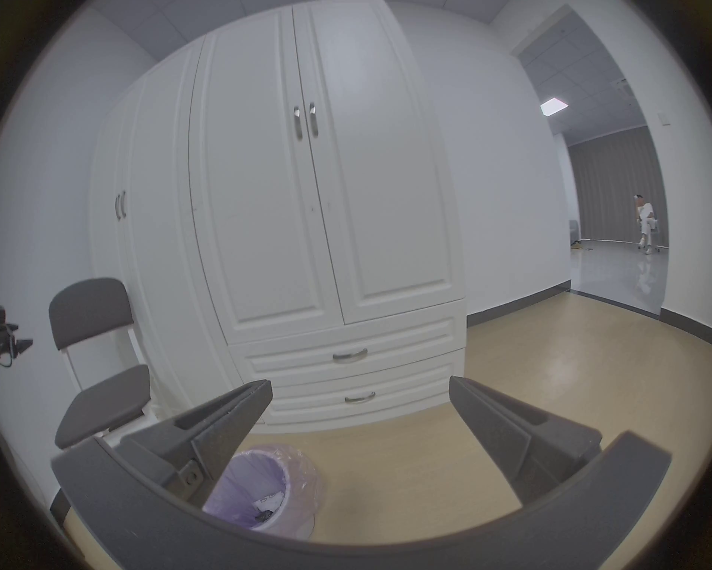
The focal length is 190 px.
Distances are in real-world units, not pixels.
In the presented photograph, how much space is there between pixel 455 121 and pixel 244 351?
1.629 metres

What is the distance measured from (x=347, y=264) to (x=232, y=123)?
0.572 meters

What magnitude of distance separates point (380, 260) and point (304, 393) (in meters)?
0.512

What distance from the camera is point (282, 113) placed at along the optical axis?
425 mm

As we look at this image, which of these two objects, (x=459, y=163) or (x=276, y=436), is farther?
(x=459, y=163)

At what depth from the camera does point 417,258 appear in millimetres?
542

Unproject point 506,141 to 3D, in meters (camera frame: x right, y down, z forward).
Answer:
(1.064, -1.014, 0.943)

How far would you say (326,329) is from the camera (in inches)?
22.12

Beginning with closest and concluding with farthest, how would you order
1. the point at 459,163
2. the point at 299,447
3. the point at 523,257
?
1. the point at 299,447
2. the point at 459,163
3. the point at 523,257

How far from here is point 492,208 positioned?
1036 millimetres

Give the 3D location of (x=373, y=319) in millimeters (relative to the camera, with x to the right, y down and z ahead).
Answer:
(53, 103, 566)

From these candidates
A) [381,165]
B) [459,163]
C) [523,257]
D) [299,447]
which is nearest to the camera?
[381,165]

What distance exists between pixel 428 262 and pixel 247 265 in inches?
20.82

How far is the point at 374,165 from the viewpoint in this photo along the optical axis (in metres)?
0.481

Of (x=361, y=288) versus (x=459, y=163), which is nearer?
(x=361, y=288)

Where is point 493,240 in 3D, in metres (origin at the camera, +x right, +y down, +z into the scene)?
(0.894, -0.292, 1.082)

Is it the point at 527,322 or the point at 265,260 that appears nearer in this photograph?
the point at 265,260

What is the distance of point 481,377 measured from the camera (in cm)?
75.1

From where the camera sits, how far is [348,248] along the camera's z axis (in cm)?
52.3

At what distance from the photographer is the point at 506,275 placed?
1.149 m

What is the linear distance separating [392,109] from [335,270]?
1.678ft

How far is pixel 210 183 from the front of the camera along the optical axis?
0.450 meters
